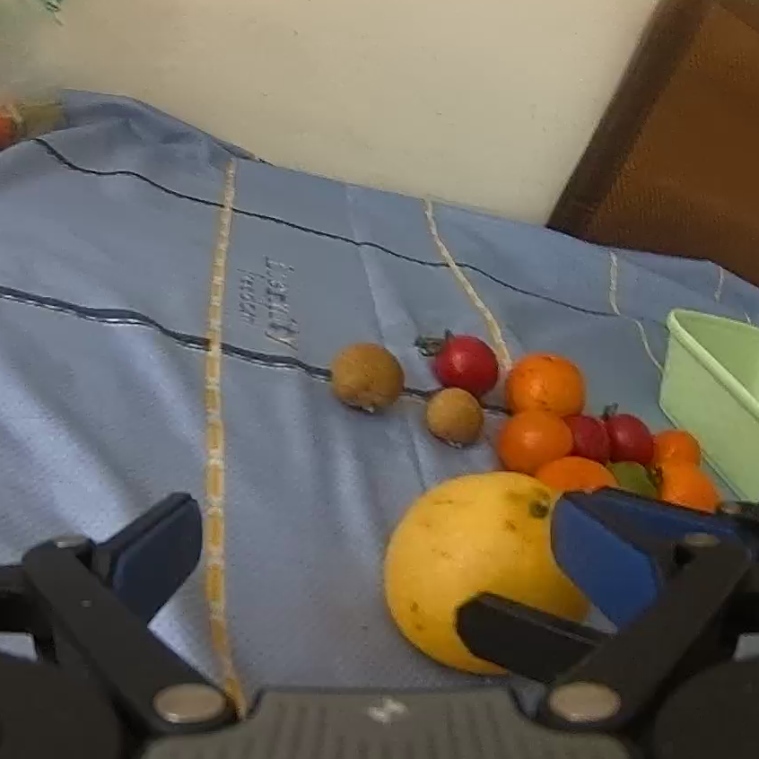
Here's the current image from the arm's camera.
**Question:** If the larger yellow-orange fruit at (476,535) and the small brown fruit at (367,376) were lined up directly in front of the lens without changing how far each is from it, which would be at least partly hidden, the small brown fruit at (367,376) or the larger yellow-orange fruit at (476,535)?
(A) the small brown fruit
(B) the larger yellow-orange fruit
**Answer:** (A) the small brown fruit

**Question:** If this picture were rotated 90 degrees counterclockwise, which of the larger yellow-orange fruit at (476,535) or the small brown fruit at (367,376) would be further left?
(A) the small brown fruit
(B) the larger yellow-orange fruit
**Answer:** (A) the small brown fruit

**Question:** If y coordinates were measured upward from the bottom edge of the photo, which of the larger yellow-orange fruit at (476,535) or the small brown fruit at (367,376) would have the smaller y?
(A) the larger yellow-orange fruit
(B) the small brown fruit
**Answer:** (A) the larger yellow-orange fruit

**Question:** If a point cloud filter discards everything beyond a cutoff distance, which of the larger yellow-orange fruit at (476,535) or the small brown fruit at (367,376) could survive while the other is cut?
(A) the small brown fruit
(B) the larger yellow-orange fruit
**Answer:** (B) the larger yellow-orange fruit

